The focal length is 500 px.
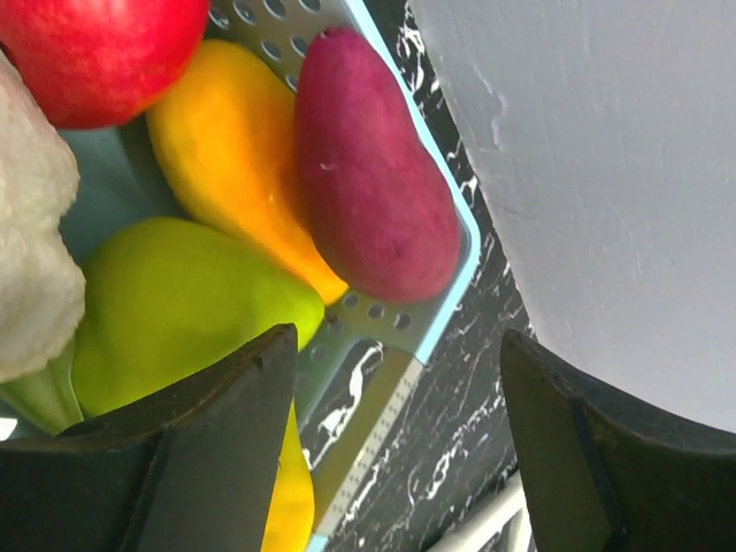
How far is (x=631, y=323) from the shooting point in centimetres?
41.4

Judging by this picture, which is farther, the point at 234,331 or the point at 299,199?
the point at 299,199

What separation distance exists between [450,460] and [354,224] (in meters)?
0.350

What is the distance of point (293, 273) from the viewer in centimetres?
18.9

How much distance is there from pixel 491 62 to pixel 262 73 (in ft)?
0.510

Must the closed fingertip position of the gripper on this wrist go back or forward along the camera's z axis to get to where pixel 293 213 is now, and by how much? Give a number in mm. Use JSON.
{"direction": "forward", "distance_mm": 33}

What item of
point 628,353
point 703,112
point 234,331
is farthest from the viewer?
point 628,353

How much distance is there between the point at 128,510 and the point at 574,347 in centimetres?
52.1

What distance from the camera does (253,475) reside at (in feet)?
0.361

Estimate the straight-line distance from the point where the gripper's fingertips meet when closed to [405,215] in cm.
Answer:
4.0

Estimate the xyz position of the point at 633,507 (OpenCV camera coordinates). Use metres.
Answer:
(0.035, 0.031, 0.062)

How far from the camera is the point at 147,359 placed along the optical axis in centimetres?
14.5

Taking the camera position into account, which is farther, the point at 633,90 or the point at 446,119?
the point at 446,119

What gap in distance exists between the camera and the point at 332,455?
0.203 meters

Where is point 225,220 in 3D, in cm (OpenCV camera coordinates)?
(-4.8, -1.9, 17.2)

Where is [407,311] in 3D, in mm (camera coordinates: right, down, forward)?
(18, 16, 220)

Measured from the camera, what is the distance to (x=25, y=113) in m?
0.110

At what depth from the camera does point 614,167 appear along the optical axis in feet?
0.935

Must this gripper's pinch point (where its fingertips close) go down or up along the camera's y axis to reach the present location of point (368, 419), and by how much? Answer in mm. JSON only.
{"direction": "down", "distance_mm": 40}

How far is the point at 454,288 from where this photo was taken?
0.220 meters

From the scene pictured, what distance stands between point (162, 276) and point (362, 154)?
0.227 feet

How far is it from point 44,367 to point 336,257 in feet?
0.293

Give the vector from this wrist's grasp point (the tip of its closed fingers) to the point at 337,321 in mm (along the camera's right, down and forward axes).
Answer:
(-22, 2, 81)

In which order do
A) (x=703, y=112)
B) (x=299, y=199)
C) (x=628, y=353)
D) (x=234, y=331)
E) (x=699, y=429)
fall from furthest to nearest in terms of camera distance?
(x=628, y=353) → (x=703, y=112) → (x=299, y=199) → (x=234, y=331) → (x=699, y=429)

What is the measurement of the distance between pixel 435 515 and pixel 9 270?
431mm

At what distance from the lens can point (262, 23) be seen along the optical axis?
16.9 centimetres

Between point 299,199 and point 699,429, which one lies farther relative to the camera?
point 299,199
